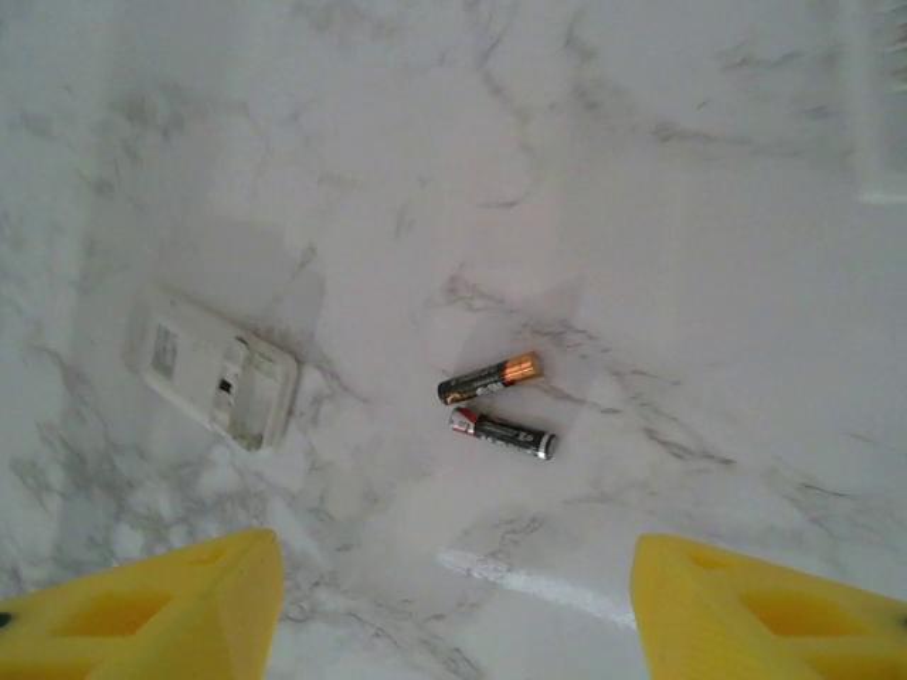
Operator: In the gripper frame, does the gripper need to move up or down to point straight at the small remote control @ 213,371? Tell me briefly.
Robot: Go down.
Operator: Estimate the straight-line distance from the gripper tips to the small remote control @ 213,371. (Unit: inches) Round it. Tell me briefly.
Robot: About 9 inches from the small remote control @ 213,371.
